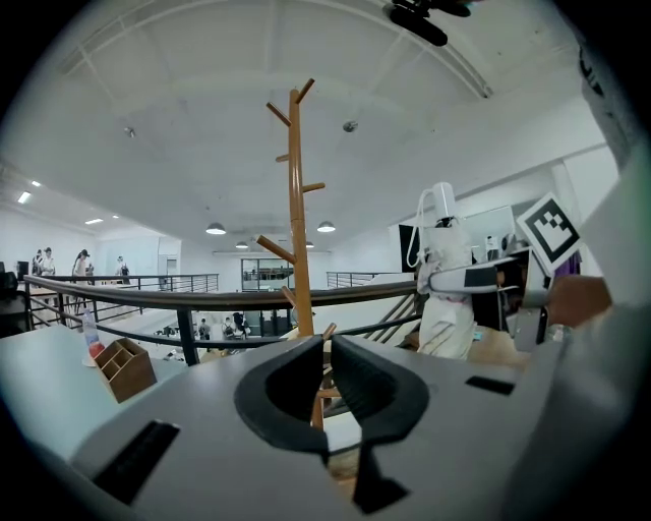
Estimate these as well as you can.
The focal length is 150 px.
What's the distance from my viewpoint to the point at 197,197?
approximately 3.36 metres

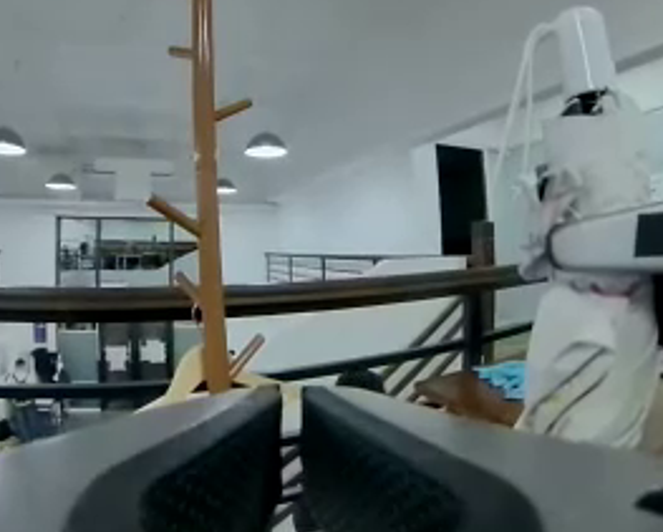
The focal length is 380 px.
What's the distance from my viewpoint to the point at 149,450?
approximately 0.07 metres

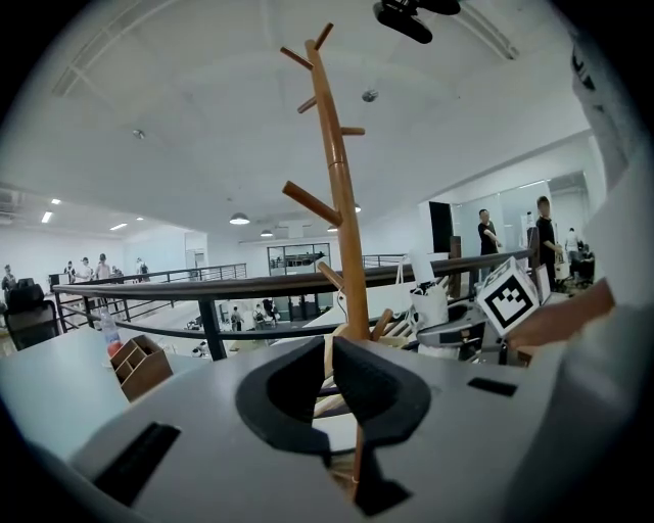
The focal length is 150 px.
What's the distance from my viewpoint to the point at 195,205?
approximately 3.58 metres

